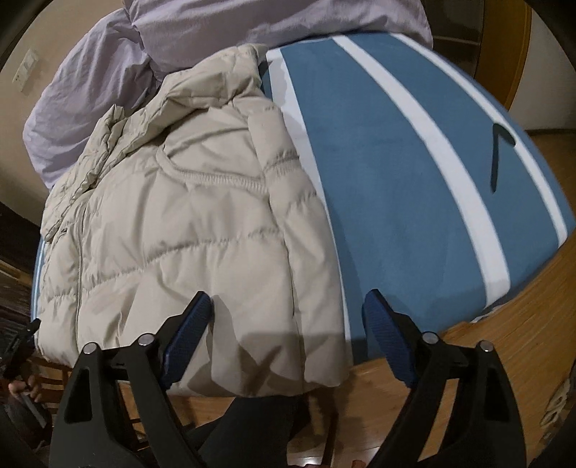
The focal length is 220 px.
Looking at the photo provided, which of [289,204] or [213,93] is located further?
[213,93]

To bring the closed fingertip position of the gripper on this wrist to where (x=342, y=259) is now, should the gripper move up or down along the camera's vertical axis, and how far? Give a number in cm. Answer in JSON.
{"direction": "up", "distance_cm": 2.0}

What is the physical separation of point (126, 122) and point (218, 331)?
397 mm

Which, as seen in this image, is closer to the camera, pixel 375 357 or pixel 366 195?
pixel 375 357

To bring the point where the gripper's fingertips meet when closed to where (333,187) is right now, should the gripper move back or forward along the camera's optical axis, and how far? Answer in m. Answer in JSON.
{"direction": "forward", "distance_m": 0.031}

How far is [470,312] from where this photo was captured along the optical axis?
0.326 ft

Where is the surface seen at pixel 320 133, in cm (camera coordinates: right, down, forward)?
(2.9, -9.2, 18.7)

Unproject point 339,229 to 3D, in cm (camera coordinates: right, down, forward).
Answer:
(3.4, -0.3, 14.6)

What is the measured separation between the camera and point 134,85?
33.8 cm

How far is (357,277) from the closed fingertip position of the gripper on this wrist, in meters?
0.043

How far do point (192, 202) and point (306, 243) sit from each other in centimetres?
7.8

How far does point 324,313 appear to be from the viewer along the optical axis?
9.5 centimetres

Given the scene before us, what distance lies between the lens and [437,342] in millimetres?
63

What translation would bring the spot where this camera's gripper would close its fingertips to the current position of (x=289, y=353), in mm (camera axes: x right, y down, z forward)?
(-1, 16, -42)

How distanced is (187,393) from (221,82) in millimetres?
265

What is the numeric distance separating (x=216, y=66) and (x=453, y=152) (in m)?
0.263

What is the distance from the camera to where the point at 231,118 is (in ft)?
0.551

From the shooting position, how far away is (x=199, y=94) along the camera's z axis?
18.4cm

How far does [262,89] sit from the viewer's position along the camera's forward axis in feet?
0.815

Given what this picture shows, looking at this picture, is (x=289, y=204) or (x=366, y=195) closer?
(x=289, y=204)

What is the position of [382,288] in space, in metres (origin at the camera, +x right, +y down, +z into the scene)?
(0.058, 0.033, 0.124)

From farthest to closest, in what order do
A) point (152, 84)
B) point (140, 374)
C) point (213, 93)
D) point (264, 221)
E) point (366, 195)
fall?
point (152, 84) → point (213, 93) → point (366, 195) → point (264, 221) → point (140, 374)

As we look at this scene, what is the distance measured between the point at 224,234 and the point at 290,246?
4.0cm

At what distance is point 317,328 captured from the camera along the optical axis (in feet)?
0.300

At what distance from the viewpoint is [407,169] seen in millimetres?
150

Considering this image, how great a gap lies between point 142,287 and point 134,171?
0.119m

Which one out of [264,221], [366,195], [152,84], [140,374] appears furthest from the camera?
[152,84]
